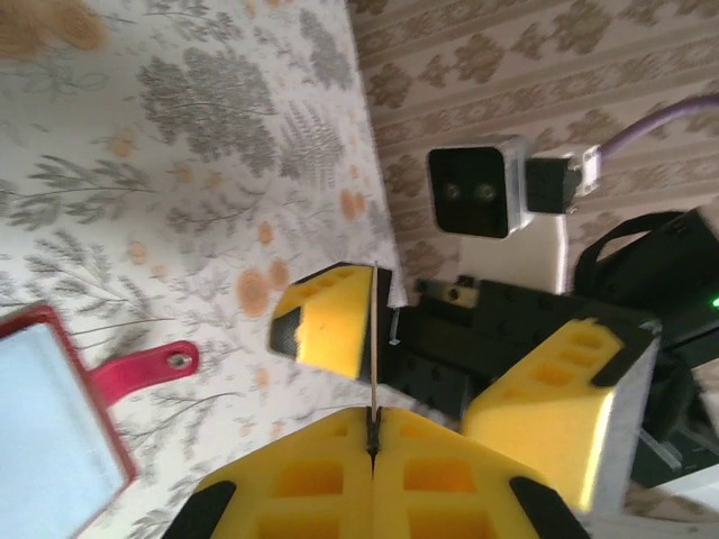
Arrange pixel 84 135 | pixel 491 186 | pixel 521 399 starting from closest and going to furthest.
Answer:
pixel 521 399 → pixel 491 186 → pixel 84 135

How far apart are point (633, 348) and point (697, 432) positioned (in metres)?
0.180

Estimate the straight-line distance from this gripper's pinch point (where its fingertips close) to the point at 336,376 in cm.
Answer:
37.1

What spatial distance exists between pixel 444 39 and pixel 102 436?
643mm

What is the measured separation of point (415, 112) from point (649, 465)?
1.840 ft

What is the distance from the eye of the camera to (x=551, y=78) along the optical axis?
592 mm

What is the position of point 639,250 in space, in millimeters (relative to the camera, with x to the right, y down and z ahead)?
(140, -10, 219)

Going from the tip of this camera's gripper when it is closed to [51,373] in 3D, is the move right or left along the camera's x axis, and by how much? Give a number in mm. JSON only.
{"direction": "left", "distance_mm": 144}

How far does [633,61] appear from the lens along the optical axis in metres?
0.551

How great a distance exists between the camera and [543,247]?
19.7 cm

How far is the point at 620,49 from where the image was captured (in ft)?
1.818

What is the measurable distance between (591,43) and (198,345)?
1.973ft

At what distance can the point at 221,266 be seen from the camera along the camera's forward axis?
0.320m

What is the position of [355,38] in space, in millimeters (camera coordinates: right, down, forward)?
(-12, -366, 687)

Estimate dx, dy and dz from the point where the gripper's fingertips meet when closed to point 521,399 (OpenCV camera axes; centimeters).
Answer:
(4.0, -0.1, 2.0)

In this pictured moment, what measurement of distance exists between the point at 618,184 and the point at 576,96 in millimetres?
132

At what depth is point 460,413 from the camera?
202mm

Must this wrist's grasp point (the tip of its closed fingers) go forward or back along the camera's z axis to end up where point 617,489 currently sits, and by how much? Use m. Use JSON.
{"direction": "forward", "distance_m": 0.035}

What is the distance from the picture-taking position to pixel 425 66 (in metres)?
0.655

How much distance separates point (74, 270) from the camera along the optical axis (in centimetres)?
22.1

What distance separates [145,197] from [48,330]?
97mm

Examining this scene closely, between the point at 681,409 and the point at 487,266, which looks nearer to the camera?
the point at 487,266

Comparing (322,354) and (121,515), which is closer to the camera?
(322,354)

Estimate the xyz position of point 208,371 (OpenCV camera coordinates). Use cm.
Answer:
(-10.5, 6.8, 29.6)

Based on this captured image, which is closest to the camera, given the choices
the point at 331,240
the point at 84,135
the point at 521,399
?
the point at 521,399

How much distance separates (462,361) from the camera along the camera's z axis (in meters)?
0.206
